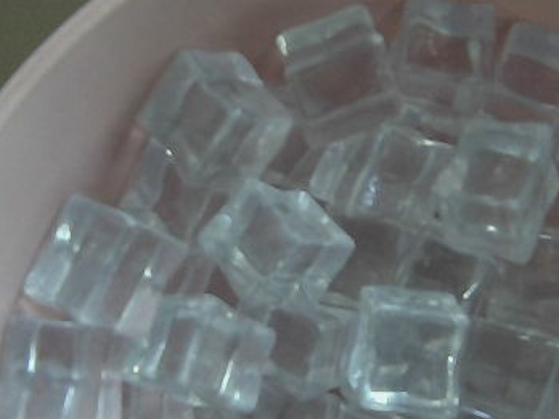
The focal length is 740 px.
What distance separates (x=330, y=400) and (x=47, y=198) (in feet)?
0.259

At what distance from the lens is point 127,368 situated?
0.543 ft

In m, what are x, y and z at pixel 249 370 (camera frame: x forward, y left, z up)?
(0.171, 0.007, -0.037)

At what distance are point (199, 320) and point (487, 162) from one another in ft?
0.245

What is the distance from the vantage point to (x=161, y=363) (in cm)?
16.8

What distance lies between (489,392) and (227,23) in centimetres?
10.5

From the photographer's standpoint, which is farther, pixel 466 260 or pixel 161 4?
pixel 466 260

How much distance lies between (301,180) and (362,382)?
0.050 metres

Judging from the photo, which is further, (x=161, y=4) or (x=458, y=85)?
(x=458, y=85)

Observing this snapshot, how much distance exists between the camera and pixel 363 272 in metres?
0.173

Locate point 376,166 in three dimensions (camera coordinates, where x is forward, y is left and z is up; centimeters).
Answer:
(16.7, -2.2, 1.0)

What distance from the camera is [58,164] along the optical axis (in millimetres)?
150

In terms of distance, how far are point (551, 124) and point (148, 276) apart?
9.7 centimetres

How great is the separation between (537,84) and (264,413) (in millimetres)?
99

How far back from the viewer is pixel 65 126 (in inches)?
5.63

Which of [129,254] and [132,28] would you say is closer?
[132,28]

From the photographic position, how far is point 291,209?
0.546ft

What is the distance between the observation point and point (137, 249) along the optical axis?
163 millimetres

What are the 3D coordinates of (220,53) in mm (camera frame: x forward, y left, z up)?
(156, 12, 32)

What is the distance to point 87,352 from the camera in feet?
0.534

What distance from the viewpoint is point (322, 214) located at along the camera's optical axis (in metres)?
0.168
